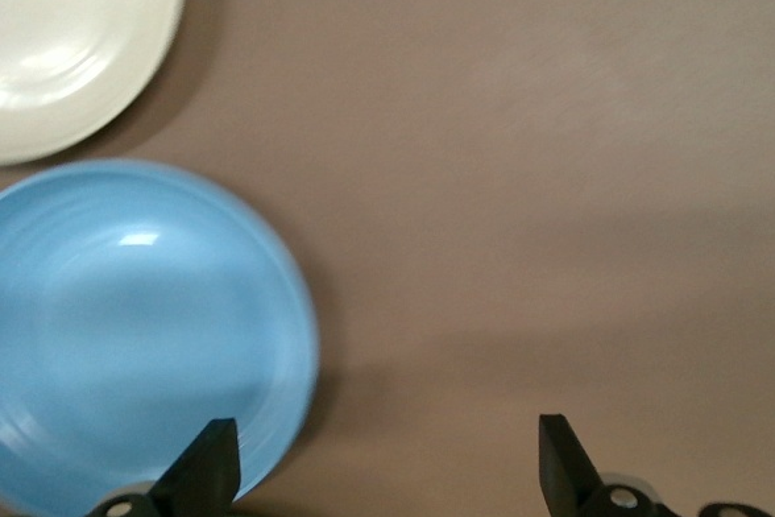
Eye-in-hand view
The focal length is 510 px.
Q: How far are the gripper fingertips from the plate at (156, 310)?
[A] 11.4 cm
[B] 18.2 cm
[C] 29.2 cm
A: [B]
